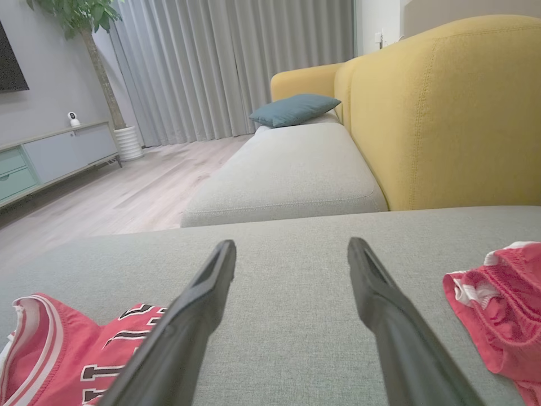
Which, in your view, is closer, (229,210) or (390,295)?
(390,295)

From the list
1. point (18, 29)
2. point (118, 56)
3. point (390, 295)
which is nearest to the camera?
point (390, 295)

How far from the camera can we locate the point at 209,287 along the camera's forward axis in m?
0.082

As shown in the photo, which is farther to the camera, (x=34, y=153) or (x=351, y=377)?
(x=34, y=153)

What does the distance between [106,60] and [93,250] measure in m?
3.873

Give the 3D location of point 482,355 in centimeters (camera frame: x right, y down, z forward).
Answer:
(18.2, 13.0, 21.2)

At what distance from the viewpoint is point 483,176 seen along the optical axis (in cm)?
53.3

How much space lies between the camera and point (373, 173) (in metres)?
0.863

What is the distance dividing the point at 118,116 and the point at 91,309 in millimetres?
3545

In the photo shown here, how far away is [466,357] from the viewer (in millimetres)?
216

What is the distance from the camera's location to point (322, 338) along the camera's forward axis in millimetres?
259

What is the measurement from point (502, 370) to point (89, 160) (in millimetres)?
3214

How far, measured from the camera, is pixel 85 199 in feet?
7.352

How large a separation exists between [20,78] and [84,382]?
3.147 meters

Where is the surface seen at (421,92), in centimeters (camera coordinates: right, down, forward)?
(28.8, -21.1, 52.4)

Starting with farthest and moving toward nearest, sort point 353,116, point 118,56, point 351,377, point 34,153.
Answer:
point 118,56 → point 34,153 → point 353,116 → point 351,377

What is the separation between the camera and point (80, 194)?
2.391 m

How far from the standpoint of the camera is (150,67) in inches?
147.91

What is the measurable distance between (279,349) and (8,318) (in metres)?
0.402

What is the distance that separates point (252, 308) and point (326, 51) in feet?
12.177

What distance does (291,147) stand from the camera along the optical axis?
3.718 ft

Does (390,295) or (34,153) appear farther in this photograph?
(34,153)

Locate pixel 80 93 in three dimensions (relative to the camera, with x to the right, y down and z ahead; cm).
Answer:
(-201.6, -115.5, 311.2)
